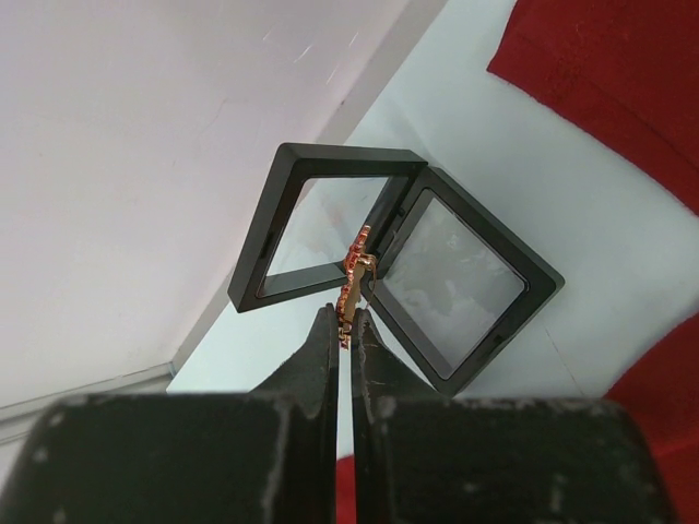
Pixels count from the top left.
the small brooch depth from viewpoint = 16 centimeters.
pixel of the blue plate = Not visible.
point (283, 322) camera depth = 26 centimeters.
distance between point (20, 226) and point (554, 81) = 23 centimeters.
